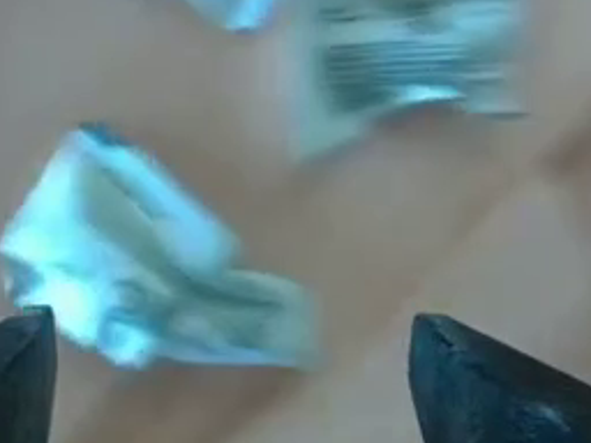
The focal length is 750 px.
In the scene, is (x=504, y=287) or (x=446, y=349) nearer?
(x=446, y=349)

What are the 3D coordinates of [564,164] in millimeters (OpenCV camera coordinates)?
(63, -14, 190)

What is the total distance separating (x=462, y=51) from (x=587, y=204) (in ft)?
0.199

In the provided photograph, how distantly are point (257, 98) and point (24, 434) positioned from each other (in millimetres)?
77

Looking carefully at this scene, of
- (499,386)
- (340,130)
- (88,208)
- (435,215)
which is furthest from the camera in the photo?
(435,215)

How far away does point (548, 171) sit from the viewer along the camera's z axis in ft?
0.615

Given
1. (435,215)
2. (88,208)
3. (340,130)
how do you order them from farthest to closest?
(435,215) > (340,130) > (88,208)

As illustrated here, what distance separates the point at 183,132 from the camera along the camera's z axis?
13.4 centimetres

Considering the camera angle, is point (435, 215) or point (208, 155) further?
point (435, 215)

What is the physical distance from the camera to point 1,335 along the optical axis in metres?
0.090

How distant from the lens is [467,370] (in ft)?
0.308

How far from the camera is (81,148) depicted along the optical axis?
0.121m

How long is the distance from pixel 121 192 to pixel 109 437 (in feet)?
0.163

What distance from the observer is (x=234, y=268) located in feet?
0.454

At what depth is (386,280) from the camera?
0.552 feet

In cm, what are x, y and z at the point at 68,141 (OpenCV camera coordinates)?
(-3.9, -1.4, 12.2)

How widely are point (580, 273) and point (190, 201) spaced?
0.116m

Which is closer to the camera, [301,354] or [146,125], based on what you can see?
[146,125]

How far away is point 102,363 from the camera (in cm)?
13.6

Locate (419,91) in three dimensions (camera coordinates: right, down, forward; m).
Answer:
(0.024, -0.026, 0.155)

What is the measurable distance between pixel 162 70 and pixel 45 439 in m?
0.066

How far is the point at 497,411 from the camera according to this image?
8.8 cm
